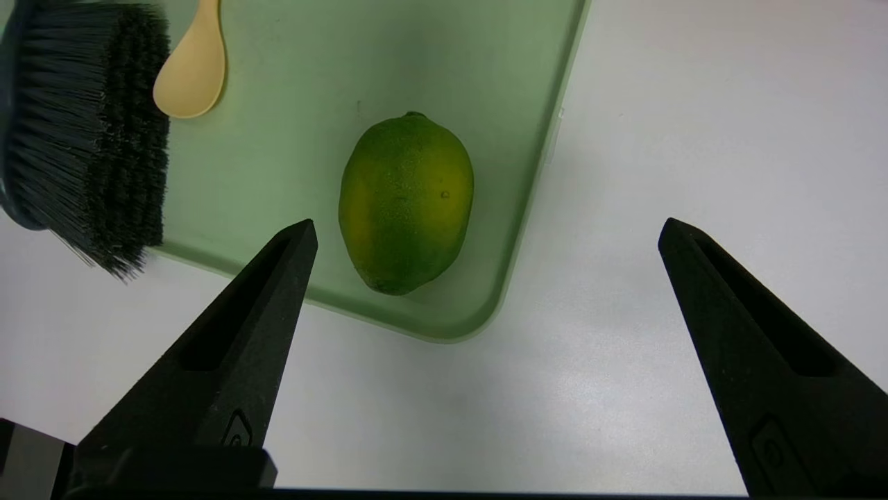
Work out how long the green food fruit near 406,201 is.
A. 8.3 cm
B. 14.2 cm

A.

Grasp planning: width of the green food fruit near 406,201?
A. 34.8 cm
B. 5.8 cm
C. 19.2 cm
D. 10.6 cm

B.

